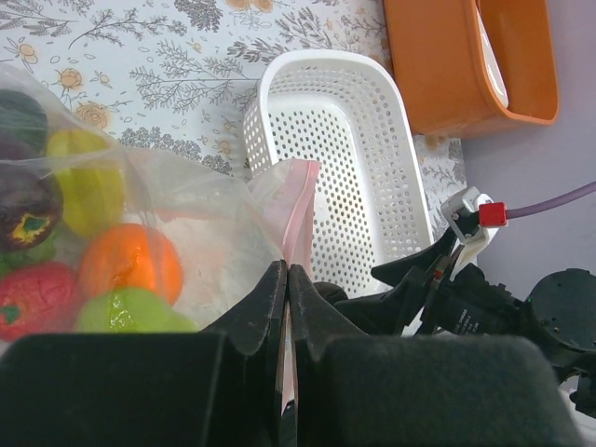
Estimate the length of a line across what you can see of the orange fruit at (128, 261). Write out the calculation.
Physical span ≈ 7.2 cm
Edges: (83, 258), (180, 266)
Apparent span = √((180 - 83)² + (266 - 258)²) = 97 px
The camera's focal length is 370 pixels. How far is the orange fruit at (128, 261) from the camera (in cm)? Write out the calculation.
Distance from the camera = focal length · physical span / apparent span = 370 · 7.2 / 97 = 27.5 cm
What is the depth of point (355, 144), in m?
0.56
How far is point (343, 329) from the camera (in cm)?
8.2
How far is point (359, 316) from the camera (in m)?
0.37
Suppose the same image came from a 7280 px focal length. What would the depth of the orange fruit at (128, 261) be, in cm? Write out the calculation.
Distance from the camera = focal length · physical span / apparent span = 7280 · 7.2 / 97 = 540.4 cm
